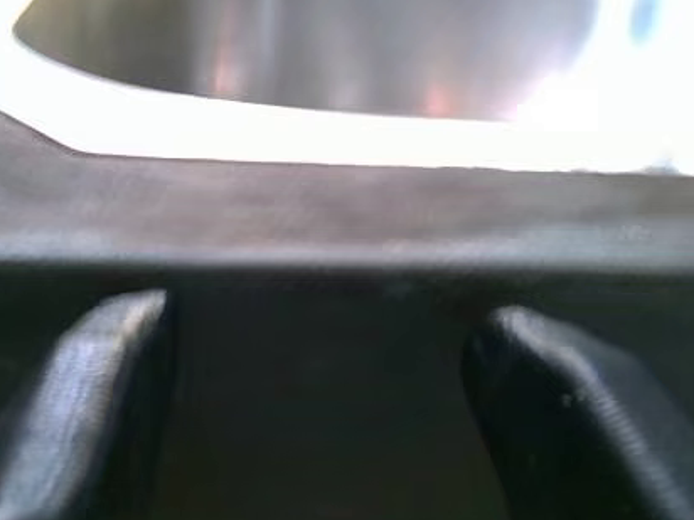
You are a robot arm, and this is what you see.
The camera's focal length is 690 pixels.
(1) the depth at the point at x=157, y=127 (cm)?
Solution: About 13.1 cm from the camera.
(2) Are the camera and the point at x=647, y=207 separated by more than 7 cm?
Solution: yes
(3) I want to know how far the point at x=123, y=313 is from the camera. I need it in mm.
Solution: It's about 89 mm away.
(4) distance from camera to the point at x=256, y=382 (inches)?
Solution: 4.3 in, roughly.
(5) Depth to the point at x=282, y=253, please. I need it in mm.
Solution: Looks like 102 mm.
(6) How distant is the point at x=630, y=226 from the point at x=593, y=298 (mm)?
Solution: About 18 mm, straight-line.
